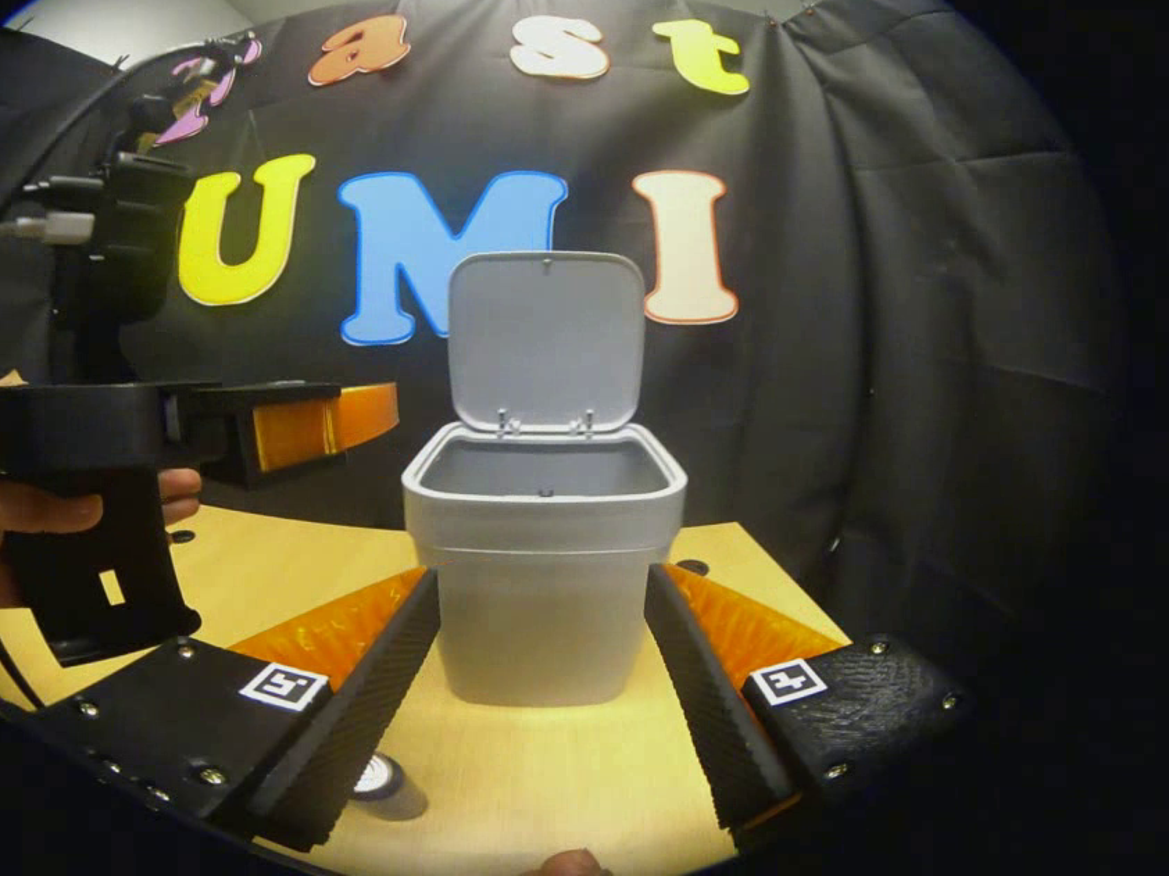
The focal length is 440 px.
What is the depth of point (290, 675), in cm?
6.1
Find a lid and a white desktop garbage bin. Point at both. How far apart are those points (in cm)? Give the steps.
Lid: pixel (546, 304), depth: about 42.7 cm
White desktop garbage bin: pixel (546, 485), depth: about 47.2 cm
Offset across the image: about 21.3 cm
Depth offset = 47.2 - 42.7 = 4.5 cm
Distance = sqrt(offset across the image^2 + depth offset^2) = sqrt(21.3^2 + 4.5^2) = 21.8 cm
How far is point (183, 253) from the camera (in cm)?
55.4
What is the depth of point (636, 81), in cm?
61.8
